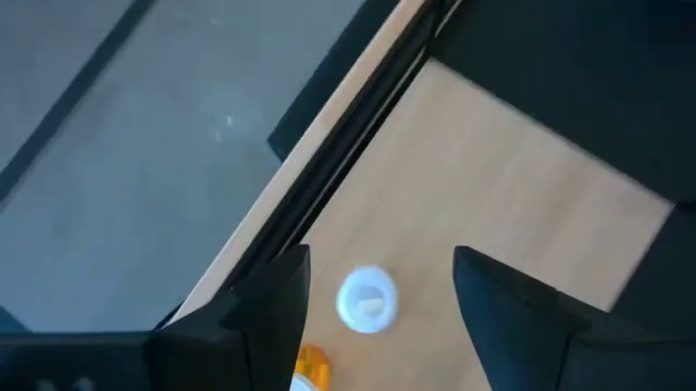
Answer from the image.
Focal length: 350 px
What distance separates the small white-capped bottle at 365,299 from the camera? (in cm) around 18.5 cm
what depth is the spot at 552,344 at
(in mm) around 61 mm
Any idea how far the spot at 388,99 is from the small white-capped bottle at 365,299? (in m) around 0.152 m
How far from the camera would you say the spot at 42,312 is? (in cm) around 104.2 cm
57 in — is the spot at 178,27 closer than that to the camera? yes
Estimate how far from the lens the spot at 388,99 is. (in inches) around 10.4 in
